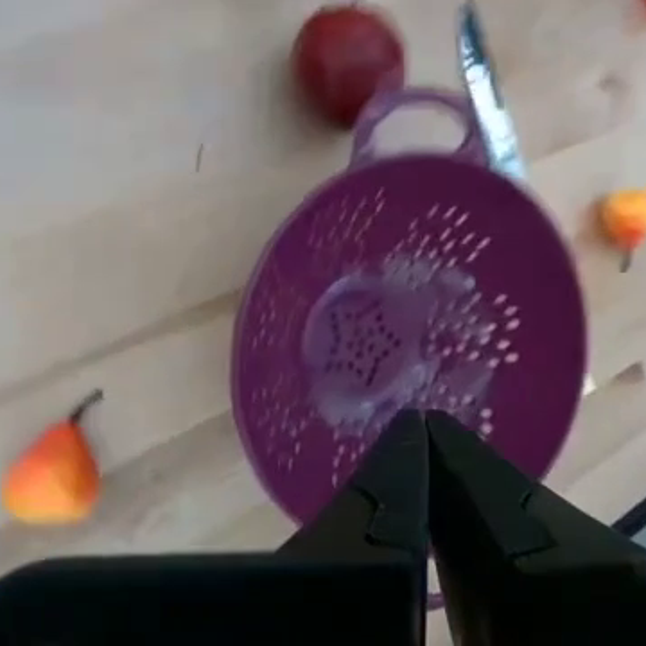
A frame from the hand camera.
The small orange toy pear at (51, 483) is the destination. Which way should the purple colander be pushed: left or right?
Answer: left
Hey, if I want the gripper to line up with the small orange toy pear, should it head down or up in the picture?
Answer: down
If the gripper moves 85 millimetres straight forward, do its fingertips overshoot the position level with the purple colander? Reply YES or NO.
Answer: NO.
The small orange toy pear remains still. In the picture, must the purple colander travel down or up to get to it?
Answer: down
